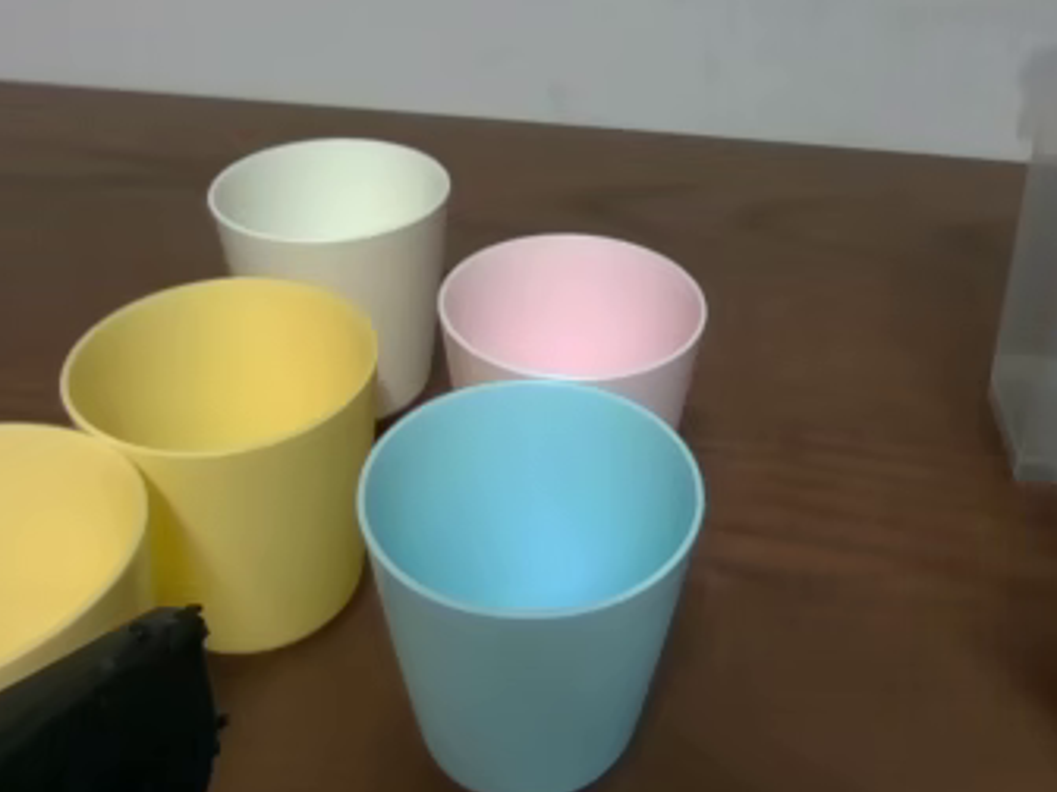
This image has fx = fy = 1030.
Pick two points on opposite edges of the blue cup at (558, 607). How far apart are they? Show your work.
Actual size ≈ 10.1 cm
Endpoints: (500, 381), (602, 774)
Size in the image = √((602 - 500)² + (774 - 381)²) = 406 px
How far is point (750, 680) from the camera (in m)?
0.291
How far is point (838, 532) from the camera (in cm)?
34.3
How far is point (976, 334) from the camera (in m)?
0.455
